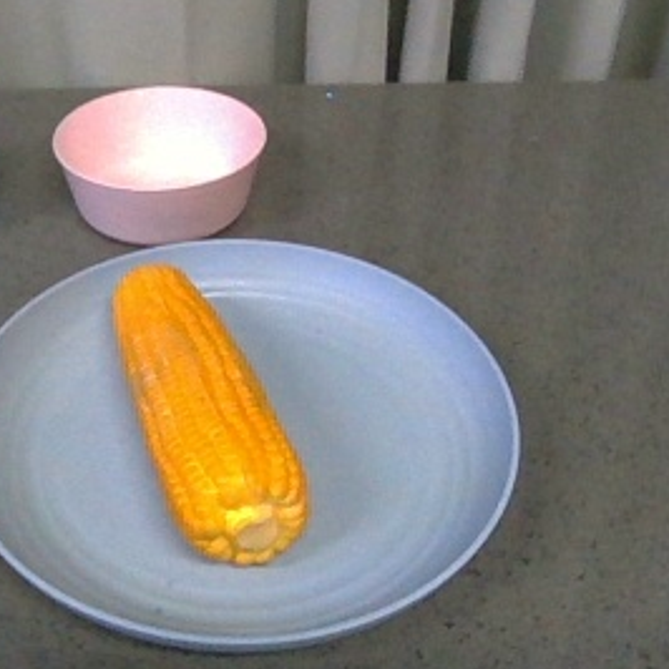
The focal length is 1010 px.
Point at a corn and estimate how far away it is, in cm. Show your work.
Pixel: (225, 461)
Edges: (147, 442), (260, 386)
Apparent size = √((260 - 147)² + (442 - 386)²) = 126 px
Physical size ≈ 4.8 cm
Distance = focal length × physical size / apparent size = 1010 × 4.8 / 126 = 38.5 cm
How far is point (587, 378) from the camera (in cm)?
46.1
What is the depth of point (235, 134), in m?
0.589
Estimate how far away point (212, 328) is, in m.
0.421
